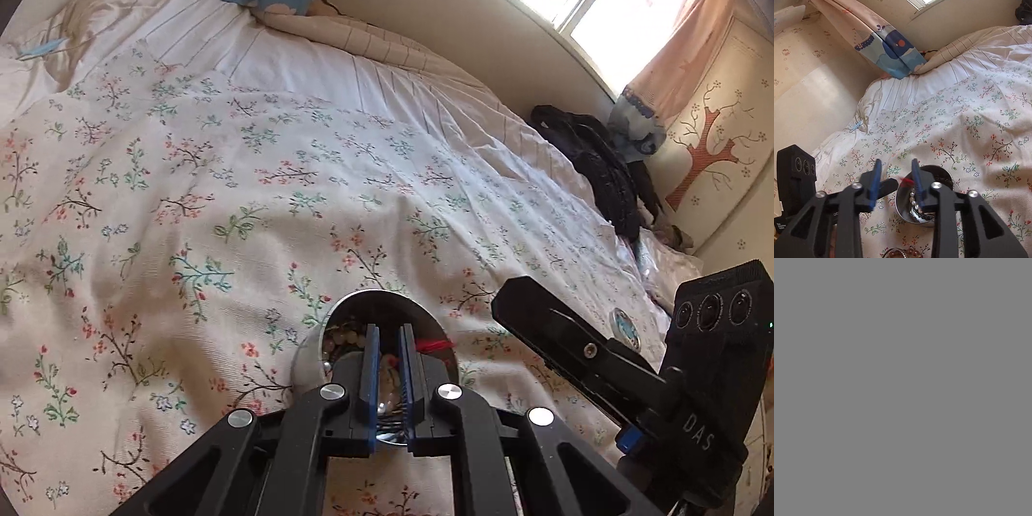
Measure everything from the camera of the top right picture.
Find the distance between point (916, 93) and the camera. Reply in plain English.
About 0.643 m from the camera.

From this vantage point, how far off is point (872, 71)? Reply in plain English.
1.153 m or so.

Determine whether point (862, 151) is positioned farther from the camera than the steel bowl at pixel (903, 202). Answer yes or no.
Yes

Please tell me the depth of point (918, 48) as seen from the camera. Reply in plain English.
It's roughly 0.847 m from the lens.

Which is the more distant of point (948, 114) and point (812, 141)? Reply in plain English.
Point (812, 141) is further away.

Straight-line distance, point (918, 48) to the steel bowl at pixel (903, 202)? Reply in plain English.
1.038 m or so.

